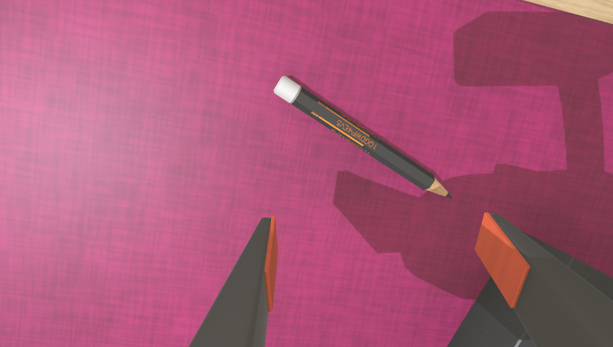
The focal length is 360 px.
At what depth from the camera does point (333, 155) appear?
0.180m

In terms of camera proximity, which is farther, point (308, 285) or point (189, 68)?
point (308, 285)

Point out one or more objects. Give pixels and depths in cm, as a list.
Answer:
- pencil [358, 136]: 17.1 cm

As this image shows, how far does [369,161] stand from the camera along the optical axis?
0.183 m

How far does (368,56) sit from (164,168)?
0.367 ft

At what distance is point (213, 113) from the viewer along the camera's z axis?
170mm

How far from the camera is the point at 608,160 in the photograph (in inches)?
7.76

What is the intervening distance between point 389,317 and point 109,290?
150 millimetres

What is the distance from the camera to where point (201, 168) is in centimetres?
17.4

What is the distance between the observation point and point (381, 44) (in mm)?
172

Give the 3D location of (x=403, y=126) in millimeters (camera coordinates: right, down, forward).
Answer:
(49, -24, 181)

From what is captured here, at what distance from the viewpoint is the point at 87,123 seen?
16.5 cm

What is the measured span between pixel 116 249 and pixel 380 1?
0.575 ft

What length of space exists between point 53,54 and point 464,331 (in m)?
0.249

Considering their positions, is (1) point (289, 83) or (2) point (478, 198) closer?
(1) point (289, 83)

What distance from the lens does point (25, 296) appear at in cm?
17.7

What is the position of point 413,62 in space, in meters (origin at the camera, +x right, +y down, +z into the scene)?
(0.052, -0.054, 0.176)
